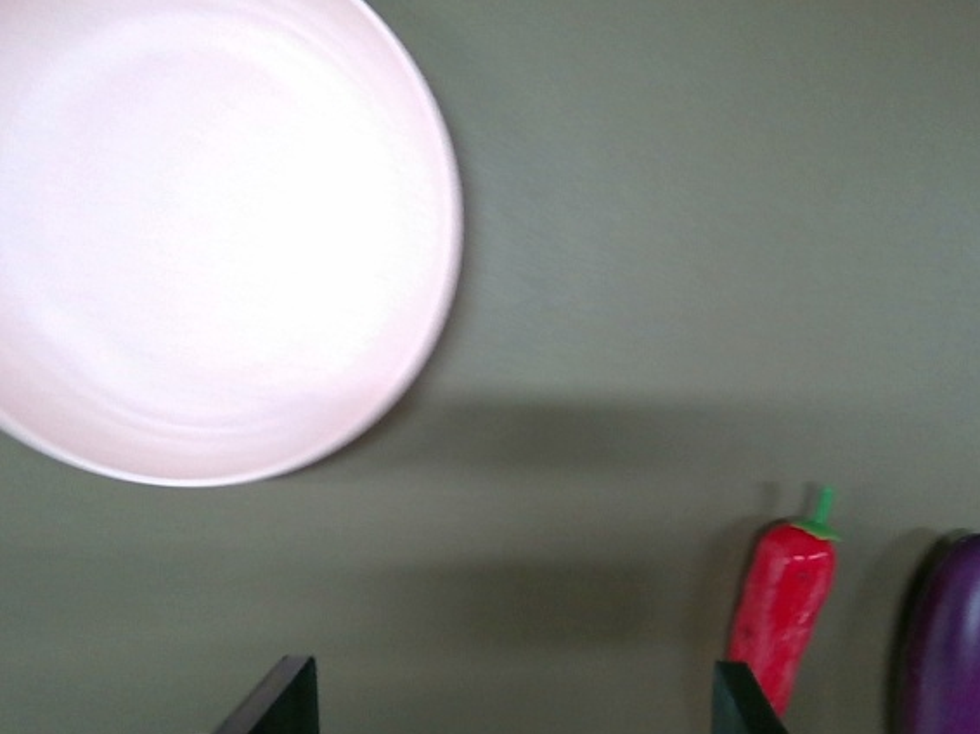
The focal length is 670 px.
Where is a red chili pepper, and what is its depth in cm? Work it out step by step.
Position in the image: (786, 585)
Endpoints: (744, 582), (822, 607)
Size in pixels = sqrt((822 - 744)^2 + (607 - 582)^2) = 82 px
True size ≈ 3.2 cm
Distance = focal length * true size / size in pixels = 670 * 3.2 / 82 = 26.1 cm
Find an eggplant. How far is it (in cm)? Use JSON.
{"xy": [960, 627], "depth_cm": 27.6}
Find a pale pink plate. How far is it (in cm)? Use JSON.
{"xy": [232, 203], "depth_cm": 25.6}
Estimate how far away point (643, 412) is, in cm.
28.5
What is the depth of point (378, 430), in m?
0.28
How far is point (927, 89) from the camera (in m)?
0.28
